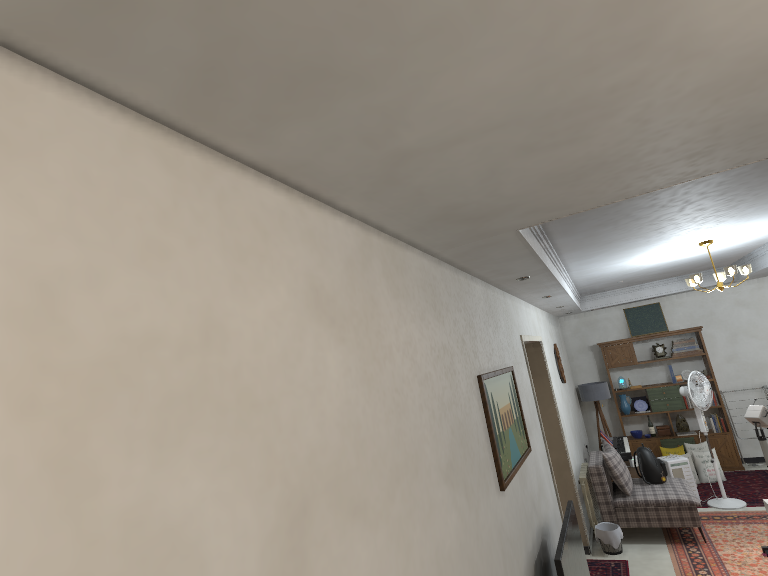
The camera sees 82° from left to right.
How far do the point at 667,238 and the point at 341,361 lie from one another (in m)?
3.964

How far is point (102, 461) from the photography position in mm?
638

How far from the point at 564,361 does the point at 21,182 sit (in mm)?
7794

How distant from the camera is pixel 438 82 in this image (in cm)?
89.8

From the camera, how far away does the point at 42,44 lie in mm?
657

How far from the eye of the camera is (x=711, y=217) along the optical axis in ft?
11.564

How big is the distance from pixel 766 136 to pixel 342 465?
1.713 metres

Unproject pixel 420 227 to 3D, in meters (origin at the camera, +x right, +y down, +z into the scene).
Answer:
(0.149, -0.246, 1.783)

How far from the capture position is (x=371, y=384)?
54.75 inches

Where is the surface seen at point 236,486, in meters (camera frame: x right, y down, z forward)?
(-0.282, 0.380, 0.837)

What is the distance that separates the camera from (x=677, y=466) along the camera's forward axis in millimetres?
5753

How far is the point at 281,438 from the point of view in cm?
97.5

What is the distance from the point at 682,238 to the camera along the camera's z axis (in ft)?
13.659

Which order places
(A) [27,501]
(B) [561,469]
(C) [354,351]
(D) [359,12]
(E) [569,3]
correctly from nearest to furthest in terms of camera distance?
(A) [27,501], (D) [359,12], (E) [569,3], (C) [354,351], (B) [561,469]

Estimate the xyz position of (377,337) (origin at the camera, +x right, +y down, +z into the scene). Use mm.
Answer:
(-22, 170, 1504)

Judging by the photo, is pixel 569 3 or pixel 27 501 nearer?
pixel 27 501

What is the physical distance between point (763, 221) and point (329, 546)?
190.35 inches

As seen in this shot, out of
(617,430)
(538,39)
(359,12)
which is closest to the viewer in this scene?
(359,12)

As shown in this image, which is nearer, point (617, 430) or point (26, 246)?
point (26, 246)

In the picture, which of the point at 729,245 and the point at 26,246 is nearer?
the point at 26,246

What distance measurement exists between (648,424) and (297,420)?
26.324ft

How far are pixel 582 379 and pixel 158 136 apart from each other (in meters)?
8.507

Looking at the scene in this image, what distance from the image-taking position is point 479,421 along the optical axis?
232.0cm
